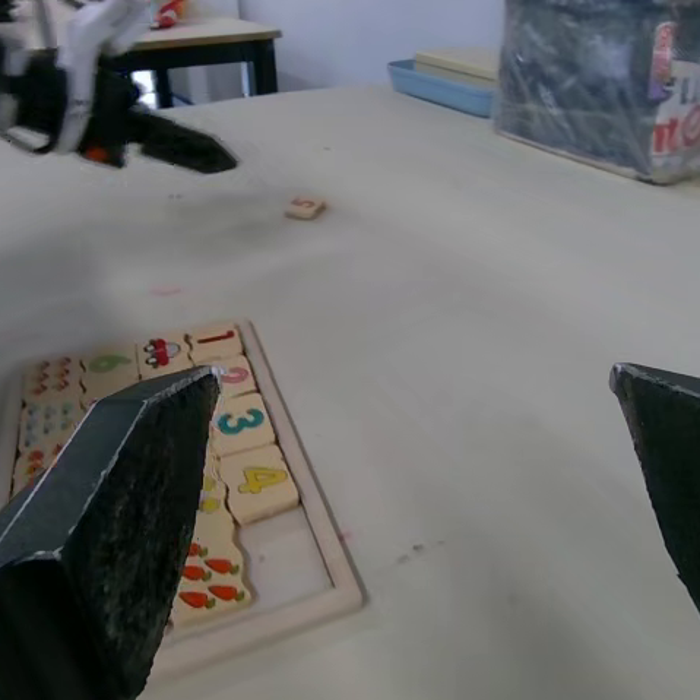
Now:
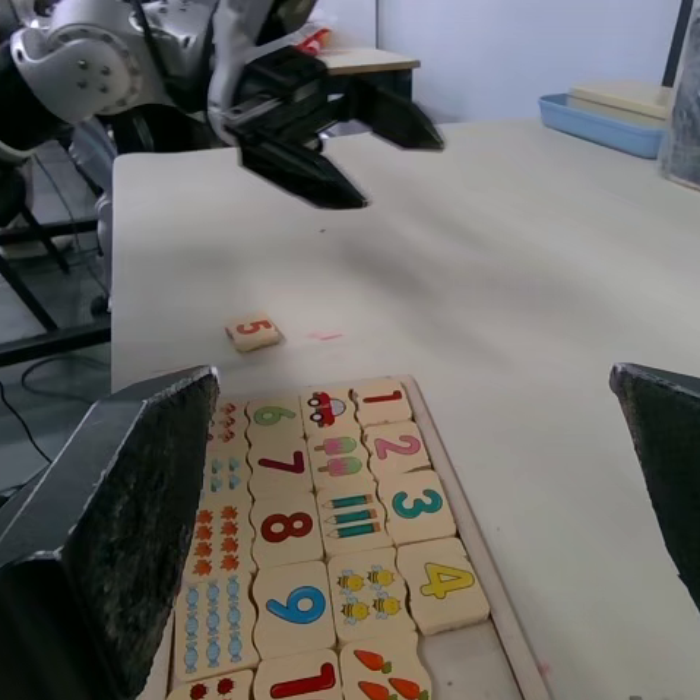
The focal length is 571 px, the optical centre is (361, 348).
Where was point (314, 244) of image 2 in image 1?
[161, 208]
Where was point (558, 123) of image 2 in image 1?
[406, 87]
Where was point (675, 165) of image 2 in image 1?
[505, 122]
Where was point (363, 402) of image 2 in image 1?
[197, 343]
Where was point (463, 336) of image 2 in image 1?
[299, 280]
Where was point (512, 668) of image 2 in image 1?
[316, 540]
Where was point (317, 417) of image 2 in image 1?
[153, 360]
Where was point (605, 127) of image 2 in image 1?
[447, 90]
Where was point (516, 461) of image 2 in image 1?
[336, 378]
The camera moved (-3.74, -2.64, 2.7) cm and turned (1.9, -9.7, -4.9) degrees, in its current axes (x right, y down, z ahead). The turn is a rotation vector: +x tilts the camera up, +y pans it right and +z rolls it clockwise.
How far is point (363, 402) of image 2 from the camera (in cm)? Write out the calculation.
Same point in image 1: (197, 343)
Lens distortion: small
Corrected for the turn = (197, 343) rotated by (-1.9, 9.7, 4.9) degrees = (298, 352)
Parallax in x = 298 - 363 = -65 px
Pixels from centre = 298 - 361 = -63 px
Depth = (focal length · move right - pixels from centre · move ahead) / parallax = (571 · (-3.74) - (-63) · 2.7) / (-65) = (-2135.54 - (-170.1)) / (-65) = -1965.44 / (-65) = 30.2 cm
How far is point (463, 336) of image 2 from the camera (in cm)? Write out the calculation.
Same point in image 1: (299, 280)
Lens distortion: small
Corrected for the turn = (299, 280) rotated by (-1.9, 9.7, 4.9) degrees = (401, 298)
Parallax in x = 401 - 463 = -62 px
Pixels from centre = 401 - 361 = 40 px
Depth = (focal length · move right - pixels from centre · move ahead) / parallax = (571 · (-3.74) - 40 · 2.7) / (-62) = (-2135.54 - 108) / (-62) = -2243.54 / (-62) = 36.2 cm
